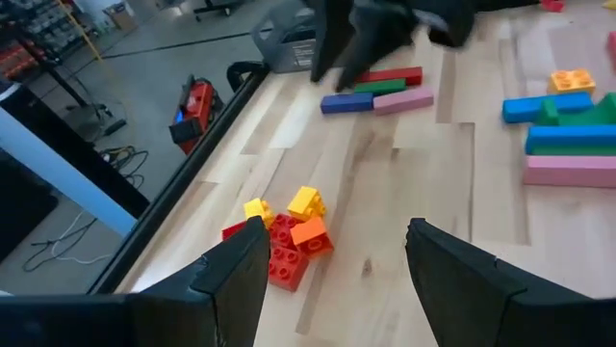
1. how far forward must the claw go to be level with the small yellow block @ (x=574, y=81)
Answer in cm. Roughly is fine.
approximately 25 centimeters
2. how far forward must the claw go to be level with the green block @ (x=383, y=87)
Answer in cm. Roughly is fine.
approximately 35 centimeters
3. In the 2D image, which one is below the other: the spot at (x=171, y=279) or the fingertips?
the spot at (x=171, y=279)
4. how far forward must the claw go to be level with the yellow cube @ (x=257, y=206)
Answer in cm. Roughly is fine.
approximately 20 centimeters
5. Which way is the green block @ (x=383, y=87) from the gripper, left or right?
right
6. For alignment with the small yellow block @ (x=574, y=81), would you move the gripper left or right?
right
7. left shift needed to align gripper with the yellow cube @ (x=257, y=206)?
yes
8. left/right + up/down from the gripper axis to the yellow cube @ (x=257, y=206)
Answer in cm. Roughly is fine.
7 centimeters left, then 9 centimeters down
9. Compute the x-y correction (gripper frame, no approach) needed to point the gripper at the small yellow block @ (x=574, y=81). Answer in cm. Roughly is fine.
27 centimeters right, then 4 centimeters up
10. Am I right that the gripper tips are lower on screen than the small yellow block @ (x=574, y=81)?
yes
